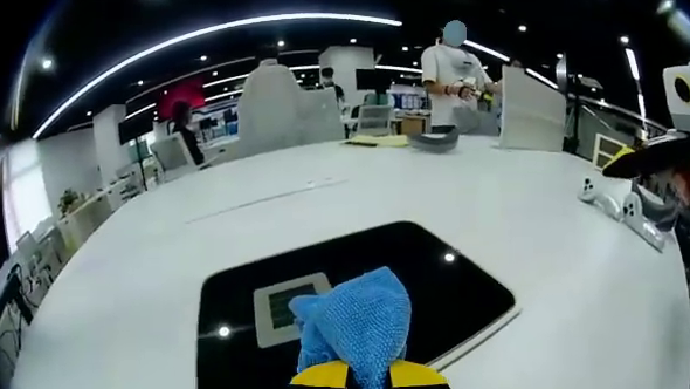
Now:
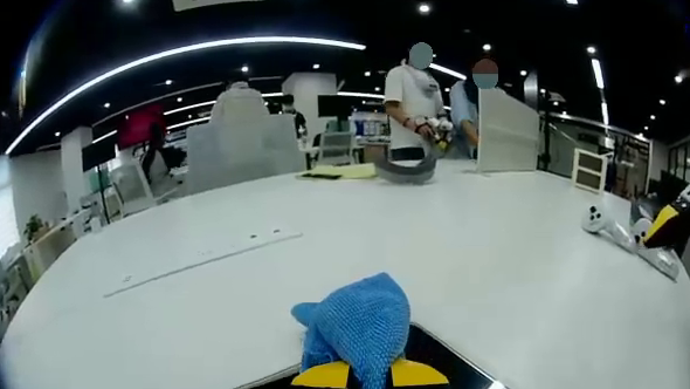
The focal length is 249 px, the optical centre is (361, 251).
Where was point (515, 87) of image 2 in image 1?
[550, 69]
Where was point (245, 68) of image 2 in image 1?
[281, 42]
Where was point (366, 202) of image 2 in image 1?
[396, 163]
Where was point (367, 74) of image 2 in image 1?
[405, 49]
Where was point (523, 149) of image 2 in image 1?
[545, 130]
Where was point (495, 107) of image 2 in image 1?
[517, 88]
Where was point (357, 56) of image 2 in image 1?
[394, 32]
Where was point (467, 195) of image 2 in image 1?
[481, 163]
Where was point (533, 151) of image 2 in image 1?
[558, 133]
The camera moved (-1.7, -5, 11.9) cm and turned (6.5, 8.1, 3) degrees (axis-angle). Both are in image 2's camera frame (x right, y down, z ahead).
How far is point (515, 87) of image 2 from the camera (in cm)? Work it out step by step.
In image 1: (550, 69)
Lens distortion: too large to triangulate
Depth ≈ 415.4 cm
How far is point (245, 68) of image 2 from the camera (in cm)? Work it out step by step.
In image 1: (281, 42)
Lens distortion: too large to triangulate
Depth ≈ 379.9 cm
